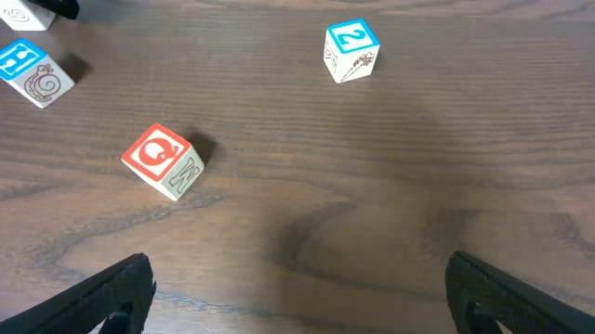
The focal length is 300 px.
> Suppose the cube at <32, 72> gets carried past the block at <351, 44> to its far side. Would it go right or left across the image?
right
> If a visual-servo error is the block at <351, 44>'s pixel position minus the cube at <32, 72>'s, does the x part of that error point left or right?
right
